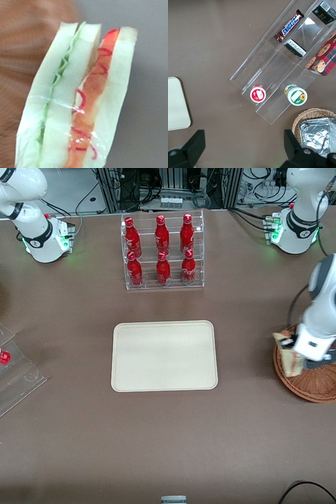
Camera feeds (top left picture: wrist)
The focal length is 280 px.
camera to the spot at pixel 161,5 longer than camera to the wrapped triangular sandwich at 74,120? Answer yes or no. yes
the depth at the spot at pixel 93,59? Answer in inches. 5.6 inches
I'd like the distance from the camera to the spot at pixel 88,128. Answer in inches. 4.7 inches
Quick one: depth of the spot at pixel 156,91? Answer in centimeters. 32.8 centimeters
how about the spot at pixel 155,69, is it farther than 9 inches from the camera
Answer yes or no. yes
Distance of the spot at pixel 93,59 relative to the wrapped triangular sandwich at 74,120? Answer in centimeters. 3.7 centimeters
